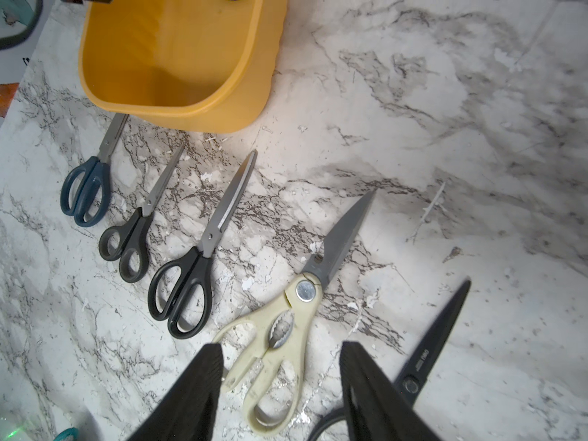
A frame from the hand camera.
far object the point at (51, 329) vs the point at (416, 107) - the point at (51, 329)
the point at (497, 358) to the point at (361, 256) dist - 0.096 meters
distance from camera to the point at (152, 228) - 0.233 meters
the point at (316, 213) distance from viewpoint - 0.197 meters
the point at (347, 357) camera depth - 0.089 meters
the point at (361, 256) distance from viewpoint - 0.187 meters
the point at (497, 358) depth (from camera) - 0.165 meters
